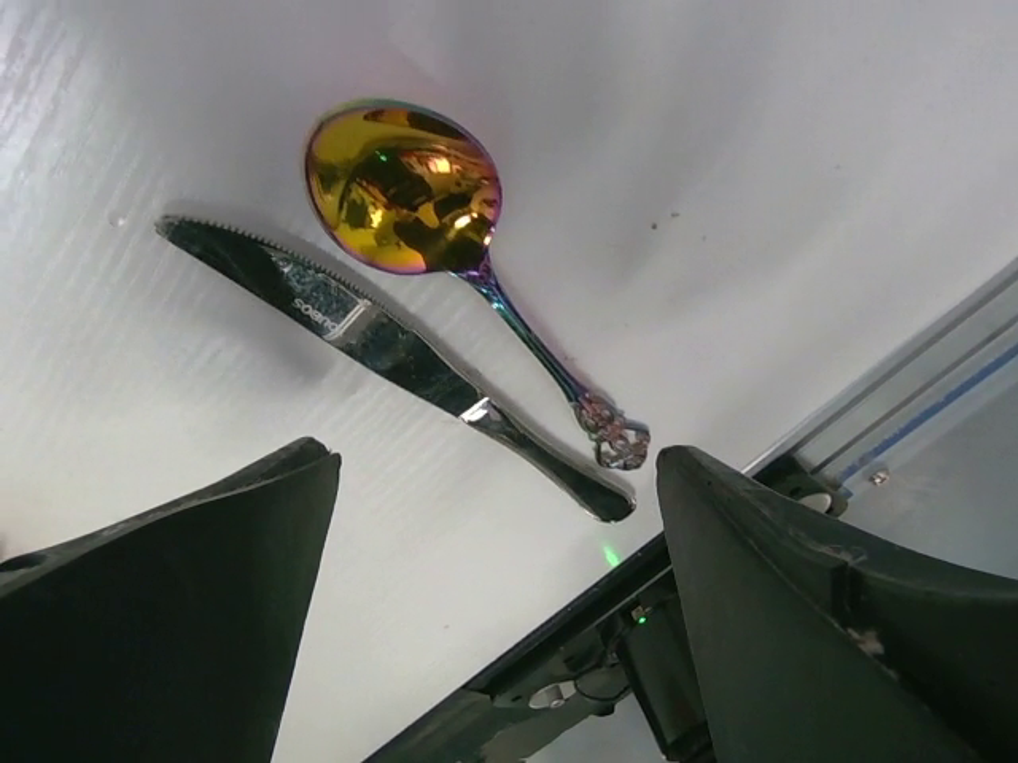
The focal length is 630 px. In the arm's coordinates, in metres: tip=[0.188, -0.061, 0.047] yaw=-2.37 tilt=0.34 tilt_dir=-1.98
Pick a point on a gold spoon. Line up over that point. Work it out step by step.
Gold spoon: at (404, 189)
Spot straight below the gripper: (462, 377)
Offset right in the picture ≈ -0.011 m
Offset up in the picture ≈ 0.063 m
Picture right, in the arm's axes = (cos(yaw), sin(yaw)) = (cos(-2.37), sin(-2.37)) = (-0.717, -0.697)
Picture up, in the arm's axes = (-sin(yaw), cos(yaw)) = (0.697, -0.717)
Move = offset right × picture right + offset up × picture up = -0.011 × (-0.717, -0.697) + 0.063 × (0.697, -0.717) = (0.052, -0.038) m
Goal = tip + move = (0.188, -0.061) + (0.052, -0.038) = (0.240, -0.099) m
Distance to move = √(0.052² + (-0.038)²) = 0.064 m
Lined up before moving (within 0.02 m)? 0.064 ≥ 0.02, so no
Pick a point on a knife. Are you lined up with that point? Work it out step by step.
Knife: at (291, 277)
Spot straight below the gripper: (462, 377)
Offset right in the picture ≈ -0.037 m
Offset up in the picture ≈ 0.038 m
Picture right, in the arm's axes = (cos(yaw), sin(yaw)) = (cos(-2.37), sin(-2.37)) = (-0.717, -0.697)
Picture up, in the arm's axes = (-sin(yaw), cos(yaw)) = (0.697, -0.717)
Move = offset right × picture right + offset up × picture up = -0.037 × (-0.717, -0.697) + 0.038 × (0.697, -0.717) = (0.053, -0.001) m
Goal = tip + move = (0.188, -0.061) + (0.053, -0.001) = (0.241, -0.062) m
Distance to move = √(0.053² + (-0.001)²) = 0.053 m
Lined up (within 0.02 m)? 0.053 ≥ 0.02, so no
